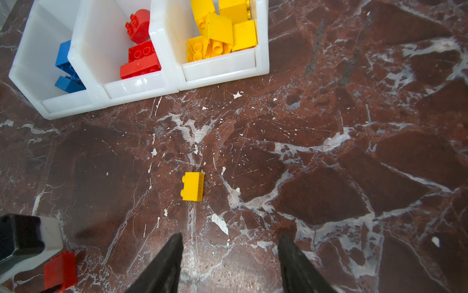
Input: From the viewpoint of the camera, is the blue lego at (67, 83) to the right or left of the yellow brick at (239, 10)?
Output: left
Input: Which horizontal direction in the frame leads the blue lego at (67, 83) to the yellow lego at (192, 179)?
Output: right
